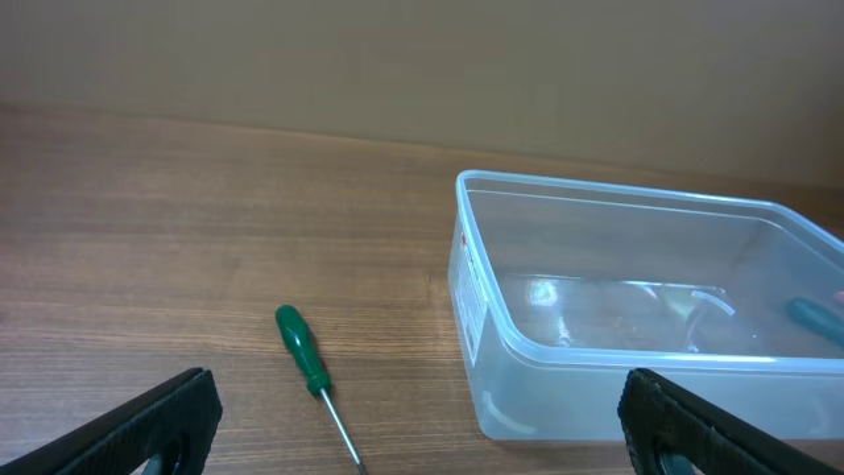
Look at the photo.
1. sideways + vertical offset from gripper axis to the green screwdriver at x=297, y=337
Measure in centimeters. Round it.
8 cm left; 11 cm down.
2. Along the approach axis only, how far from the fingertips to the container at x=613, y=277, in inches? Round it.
11 in.
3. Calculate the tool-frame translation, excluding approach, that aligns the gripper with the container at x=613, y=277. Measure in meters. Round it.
0.18 m right; 0.14 m down.
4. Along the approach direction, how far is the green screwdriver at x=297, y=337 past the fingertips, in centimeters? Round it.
16 cm.
